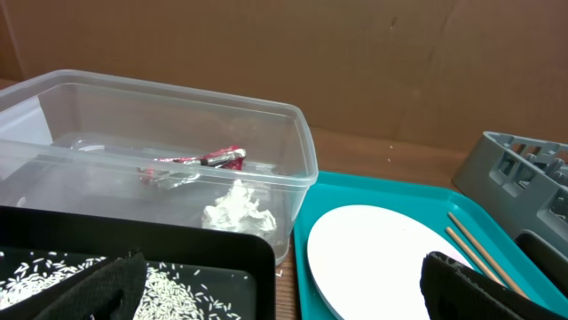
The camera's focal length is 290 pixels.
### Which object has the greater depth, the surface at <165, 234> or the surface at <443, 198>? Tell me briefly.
the surface at <443, 198>

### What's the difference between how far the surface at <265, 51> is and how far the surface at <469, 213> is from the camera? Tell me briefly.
About 0.104 metres further away.

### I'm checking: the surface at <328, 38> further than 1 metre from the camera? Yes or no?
No

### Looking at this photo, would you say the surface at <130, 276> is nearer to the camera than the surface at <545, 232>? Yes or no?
Yes

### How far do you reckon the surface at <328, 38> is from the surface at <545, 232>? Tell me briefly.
0.446 metres

